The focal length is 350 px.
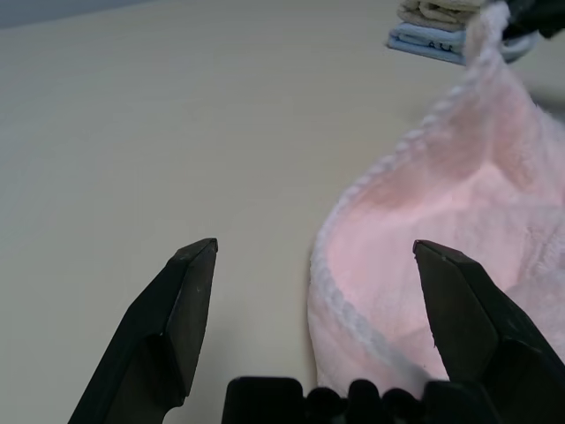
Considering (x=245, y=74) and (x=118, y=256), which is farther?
(x=245, y=74)

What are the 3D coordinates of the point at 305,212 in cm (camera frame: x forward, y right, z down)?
(24.8, 1.6, -0.3)

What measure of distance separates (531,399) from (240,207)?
21.1 centimetres

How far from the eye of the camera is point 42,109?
0.415 metres

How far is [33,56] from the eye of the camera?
1.877ft

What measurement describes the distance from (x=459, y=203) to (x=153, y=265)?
0.214 m

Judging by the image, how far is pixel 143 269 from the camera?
0.221 metres

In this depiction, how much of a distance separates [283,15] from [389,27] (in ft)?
0.714

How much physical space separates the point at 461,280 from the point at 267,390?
0.194 feet

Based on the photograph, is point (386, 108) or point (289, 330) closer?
point (289, 330)

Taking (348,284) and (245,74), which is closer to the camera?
(348,284)

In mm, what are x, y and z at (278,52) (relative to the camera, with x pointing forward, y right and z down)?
(517, -5, -245)

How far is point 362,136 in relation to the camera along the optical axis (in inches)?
12.73

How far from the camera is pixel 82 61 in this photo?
0.542 metres

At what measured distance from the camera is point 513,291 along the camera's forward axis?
0.190 meters

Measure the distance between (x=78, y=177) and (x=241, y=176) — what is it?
146mm

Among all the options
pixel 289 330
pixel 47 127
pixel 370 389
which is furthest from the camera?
pixel 47 127

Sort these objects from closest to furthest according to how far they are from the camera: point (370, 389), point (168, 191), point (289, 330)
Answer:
point (370, 389)
point (289, 330)
point (168, 191)

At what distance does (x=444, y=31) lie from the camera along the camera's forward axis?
46.4cm

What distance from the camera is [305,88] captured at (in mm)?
415

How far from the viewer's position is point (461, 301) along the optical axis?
3.52 inches

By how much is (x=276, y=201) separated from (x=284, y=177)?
3.1 cm

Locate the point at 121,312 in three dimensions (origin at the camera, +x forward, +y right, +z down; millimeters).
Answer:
(200, -92, 55)
